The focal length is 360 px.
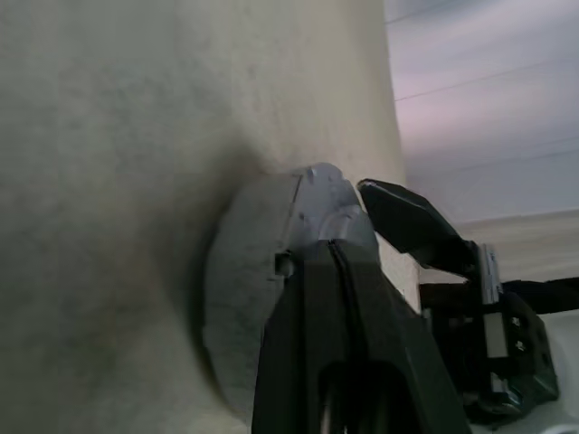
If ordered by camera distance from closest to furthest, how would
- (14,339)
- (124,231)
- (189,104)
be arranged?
(14,339) < (124,231) < (189,104)

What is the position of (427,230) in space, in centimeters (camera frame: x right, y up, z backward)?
(6.9, -0.6, -17.8)

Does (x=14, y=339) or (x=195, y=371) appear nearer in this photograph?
(x=14, y=339)

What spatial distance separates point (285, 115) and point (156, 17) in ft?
0.285

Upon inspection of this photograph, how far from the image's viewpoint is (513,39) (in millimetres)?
788

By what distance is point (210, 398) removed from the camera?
10.2cm

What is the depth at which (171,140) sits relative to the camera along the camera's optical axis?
0.341 feet

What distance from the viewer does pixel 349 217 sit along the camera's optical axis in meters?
0.134

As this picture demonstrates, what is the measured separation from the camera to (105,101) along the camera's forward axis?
0.274 ft

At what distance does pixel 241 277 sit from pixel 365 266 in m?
0.035

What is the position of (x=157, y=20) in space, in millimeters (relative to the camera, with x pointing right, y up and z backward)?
(-39, 59, -104)

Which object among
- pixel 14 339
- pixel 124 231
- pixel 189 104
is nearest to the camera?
pixel 14 339

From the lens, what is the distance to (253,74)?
15.6 cm

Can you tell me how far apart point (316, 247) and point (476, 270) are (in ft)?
0.427

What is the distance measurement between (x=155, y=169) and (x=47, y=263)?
0.121 feet

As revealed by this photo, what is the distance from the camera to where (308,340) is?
0.062 metres

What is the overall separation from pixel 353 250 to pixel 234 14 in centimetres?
11.9

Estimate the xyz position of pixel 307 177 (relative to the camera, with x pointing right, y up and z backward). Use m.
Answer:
(0.005, 0.013, -0.111)

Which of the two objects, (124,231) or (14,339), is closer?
(14,339)

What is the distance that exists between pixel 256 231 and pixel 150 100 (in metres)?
0.047

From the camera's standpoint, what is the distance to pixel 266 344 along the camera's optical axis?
2.51 inches

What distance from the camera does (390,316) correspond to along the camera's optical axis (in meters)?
0.064

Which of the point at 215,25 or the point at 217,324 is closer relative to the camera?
the point at 217,324
